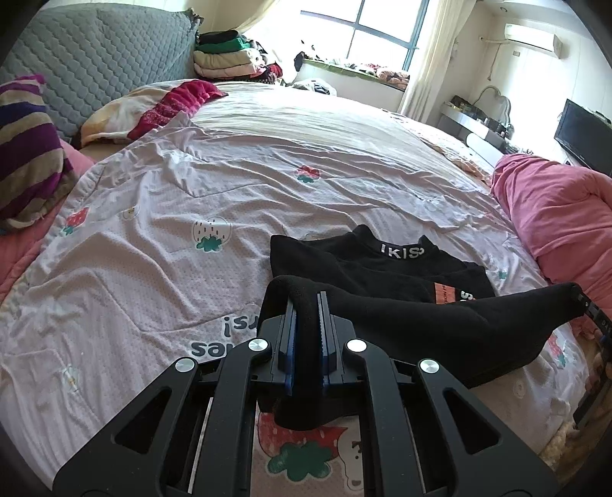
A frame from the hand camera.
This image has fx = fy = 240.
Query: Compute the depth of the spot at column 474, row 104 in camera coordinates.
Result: 211.8cm
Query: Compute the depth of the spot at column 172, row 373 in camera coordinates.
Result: 5.7cm
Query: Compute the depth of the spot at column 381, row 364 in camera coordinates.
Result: 6.5cm
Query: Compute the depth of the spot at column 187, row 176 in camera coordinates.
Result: 40.1cm
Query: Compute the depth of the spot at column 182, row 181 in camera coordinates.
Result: 38.3cm
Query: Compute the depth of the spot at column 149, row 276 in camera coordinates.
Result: 24.4cm
